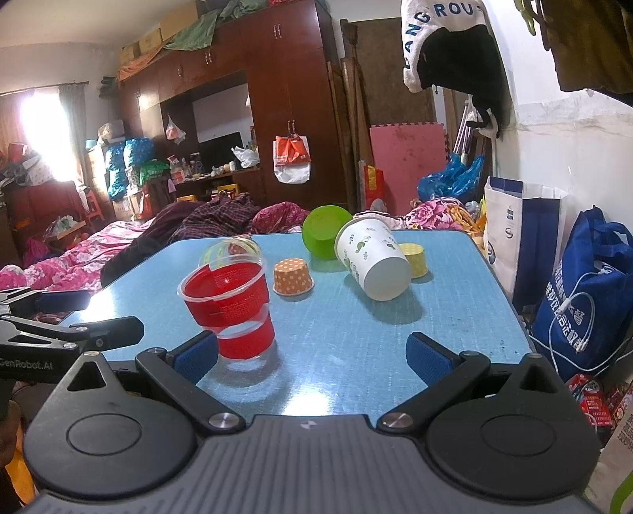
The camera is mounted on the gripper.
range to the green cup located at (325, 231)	378 millimeters
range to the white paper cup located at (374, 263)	262 millimeters
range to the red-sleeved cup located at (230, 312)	196 millimeters
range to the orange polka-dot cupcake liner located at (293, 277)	314 millimeters
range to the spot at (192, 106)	3020 millimeters
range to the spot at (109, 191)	2792 millimeters
